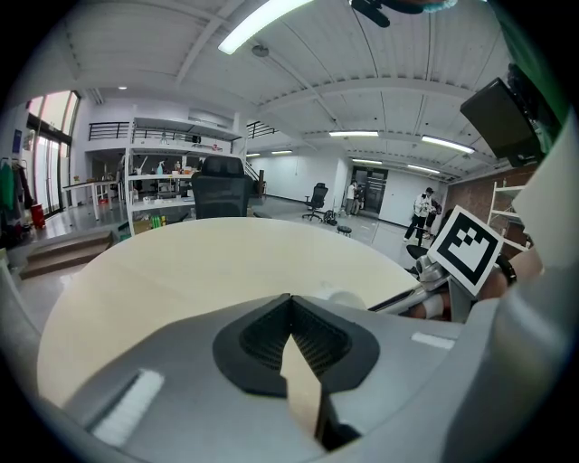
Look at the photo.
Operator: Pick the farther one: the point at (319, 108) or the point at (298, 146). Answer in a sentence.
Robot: That's the point at (298, 146).
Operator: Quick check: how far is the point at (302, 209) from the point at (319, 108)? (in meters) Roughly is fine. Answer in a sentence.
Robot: I'd say 3.4 m.
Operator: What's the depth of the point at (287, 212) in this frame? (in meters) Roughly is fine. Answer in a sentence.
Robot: It's 4.6 m away.
